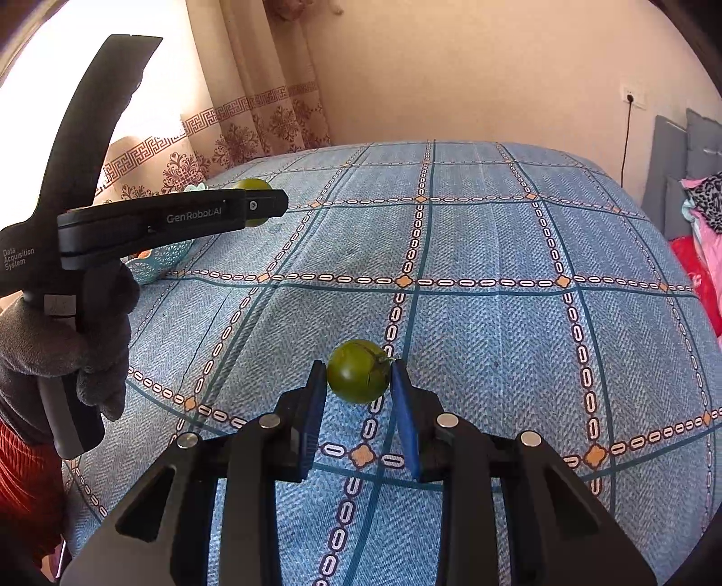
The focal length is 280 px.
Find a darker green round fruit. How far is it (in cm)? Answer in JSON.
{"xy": [359, 369], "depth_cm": 11.5}
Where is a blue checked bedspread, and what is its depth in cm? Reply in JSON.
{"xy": [527, 294], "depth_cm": 17.5}
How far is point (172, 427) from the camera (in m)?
0.15
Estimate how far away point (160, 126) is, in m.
0.42
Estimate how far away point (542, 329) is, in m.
0.15
